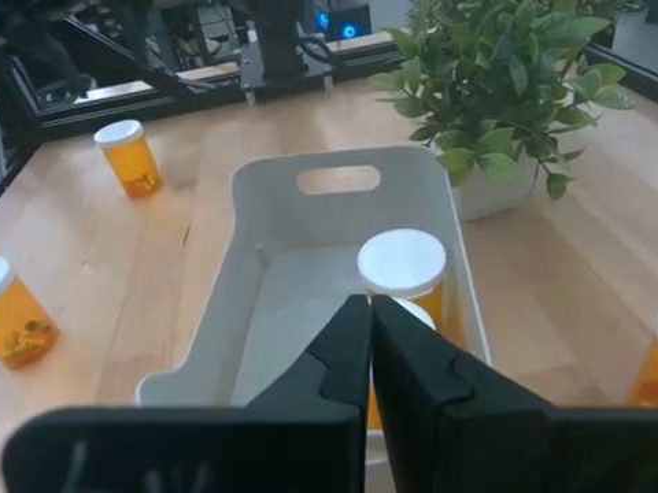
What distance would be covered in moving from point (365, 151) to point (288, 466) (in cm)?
28.6

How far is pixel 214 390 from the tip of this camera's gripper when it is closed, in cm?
16.5

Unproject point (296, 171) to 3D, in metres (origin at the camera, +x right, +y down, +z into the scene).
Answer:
(-0.023, -0.053, 0.319)

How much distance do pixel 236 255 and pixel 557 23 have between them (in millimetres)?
239

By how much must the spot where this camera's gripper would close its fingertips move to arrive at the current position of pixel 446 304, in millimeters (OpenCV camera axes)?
(51, 12, 128)

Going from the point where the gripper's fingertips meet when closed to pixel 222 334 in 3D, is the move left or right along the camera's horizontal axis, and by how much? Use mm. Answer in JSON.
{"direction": "left", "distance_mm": 74}

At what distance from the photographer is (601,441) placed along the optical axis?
0.03 meters

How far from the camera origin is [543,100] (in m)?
0.28

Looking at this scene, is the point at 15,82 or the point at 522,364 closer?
the point at 522,364

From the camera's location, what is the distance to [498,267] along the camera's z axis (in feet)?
1.04

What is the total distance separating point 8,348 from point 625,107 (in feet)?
1.43

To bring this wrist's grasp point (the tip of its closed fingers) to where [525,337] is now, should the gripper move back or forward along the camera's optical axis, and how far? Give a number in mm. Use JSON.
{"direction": "forward", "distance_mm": 160}

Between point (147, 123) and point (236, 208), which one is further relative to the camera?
point (147, 123)

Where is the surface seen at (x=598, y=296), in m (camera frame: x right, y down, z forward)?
(0.173, 0.032, 0.285)

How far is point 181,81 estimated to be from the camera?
632 millimetres

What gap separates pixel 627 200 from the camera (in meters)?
0.35

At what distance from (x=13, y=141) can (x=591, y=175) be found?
0.69m

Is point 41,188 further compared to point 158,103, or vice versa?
point 158,103

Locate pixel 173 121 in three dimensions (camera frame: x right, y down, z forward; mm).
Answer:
(-219, -177, 632)

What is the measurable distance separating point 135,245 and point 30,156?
1.086ft

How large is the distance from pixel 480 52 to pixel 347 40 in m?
0.52

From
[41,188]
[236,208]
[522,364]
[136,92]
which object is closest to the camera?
[522,364]

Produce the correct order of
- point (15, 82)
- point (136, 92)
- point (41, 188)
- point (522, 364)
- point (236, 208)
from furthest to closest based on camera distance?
point (136, 92), point (15, 82), point (41, 188), point (236, 208), point (522, 364)

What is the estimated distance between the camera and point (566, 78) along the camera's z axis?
0.942 feet

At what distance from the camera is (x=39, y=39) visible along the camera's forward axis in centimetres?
41.3

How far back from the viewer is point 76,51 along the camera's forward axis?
579 mm

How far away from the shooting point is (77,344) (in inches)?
12.53
